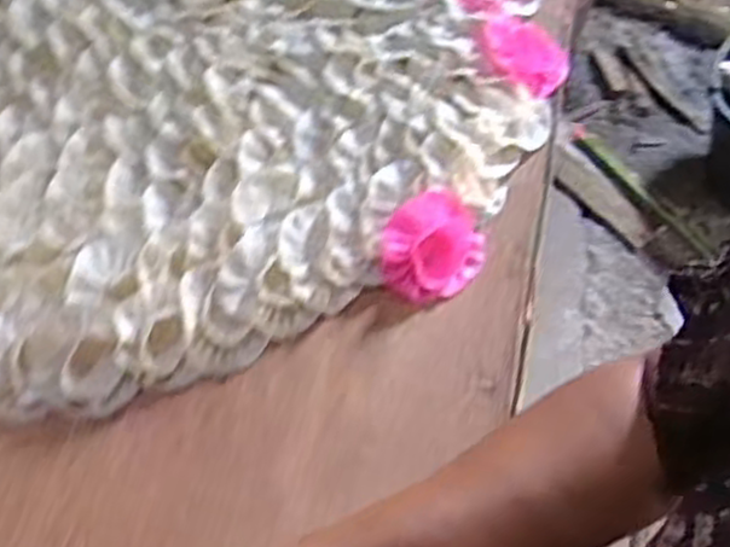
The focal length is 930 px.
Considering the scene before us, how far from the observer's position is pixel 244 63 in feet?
2.451

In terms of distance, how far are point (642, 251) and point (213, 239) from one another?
1.312 m

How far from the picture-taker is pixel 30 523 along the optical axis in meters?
0.563

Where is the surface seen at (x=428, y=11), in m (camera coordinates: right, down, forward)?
(0.051, -0.212, 0.771)

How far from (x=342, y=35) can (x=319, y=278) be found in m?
0.227

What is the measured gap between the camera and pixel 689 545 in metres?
0.347

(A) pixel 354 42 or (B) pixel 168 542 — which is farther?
(A) pixel 354 42

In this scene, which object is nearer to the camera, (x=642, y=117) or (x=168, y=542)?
(x=168, y=542)

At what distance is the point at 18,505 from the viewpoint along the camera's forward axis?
0.570m

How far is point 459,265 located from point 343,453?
16.2 cm

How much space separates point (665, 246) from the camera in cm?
180.2

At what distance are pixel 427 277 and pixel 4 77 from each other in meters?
0.366

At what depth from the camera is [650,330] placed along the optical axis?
172.1 cm

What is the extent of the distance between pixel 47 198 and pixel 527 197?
1.150 ft

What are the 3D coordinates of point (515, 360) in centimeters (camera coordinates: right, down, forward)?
(10.1, 5.9, 62.7)

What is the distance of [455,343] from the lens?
24.82 inches

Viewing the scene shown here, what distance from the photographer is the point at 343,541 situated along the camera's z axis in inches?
17.46

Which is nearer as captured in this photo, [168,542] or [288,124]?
[168,542]

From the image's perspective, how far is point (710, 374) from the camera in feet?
1.258

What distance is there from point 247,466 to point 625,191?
1.432 meters

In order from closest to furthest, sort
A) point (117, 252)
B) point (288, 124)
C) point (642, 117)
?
point (117, 252)
point (288, 124)
point (642, 117)

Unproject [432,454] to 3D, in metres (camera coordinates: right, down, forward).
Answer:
(0.043, 0.117, 0.594)

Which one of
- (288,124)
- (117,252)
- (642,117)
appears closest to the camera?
(117,252)
